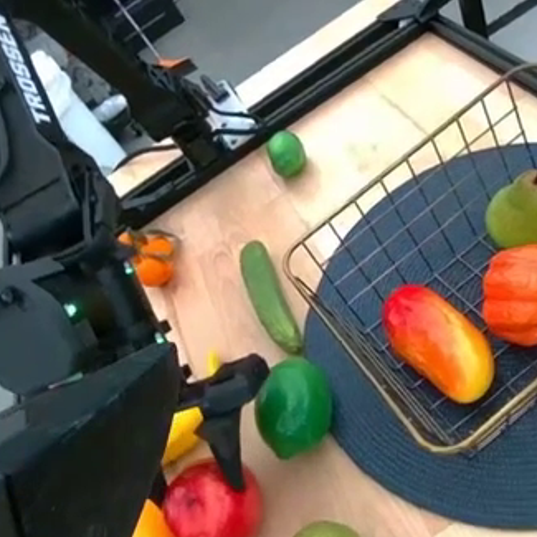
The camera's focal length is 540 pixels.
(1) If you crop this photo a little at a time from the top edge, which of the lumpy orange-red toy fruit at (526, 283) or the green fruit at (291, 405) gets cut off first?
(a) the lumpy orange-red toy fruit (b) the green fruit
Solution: (a) the lumpy orange-red toy fruit
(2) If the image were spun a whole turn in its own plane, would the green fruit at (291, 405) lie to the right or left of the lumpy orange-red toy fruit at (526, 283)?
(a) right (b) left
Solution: (b) left
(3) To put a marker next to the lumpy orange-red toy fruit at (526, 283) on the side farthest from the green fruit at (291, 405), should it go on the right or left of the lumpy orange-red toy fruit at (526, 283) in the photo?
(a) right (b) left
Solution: (a) right
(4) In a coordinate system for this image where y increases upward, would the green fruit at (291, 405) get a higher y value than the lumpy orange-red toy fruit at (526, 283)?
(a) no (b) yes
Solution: (a) no
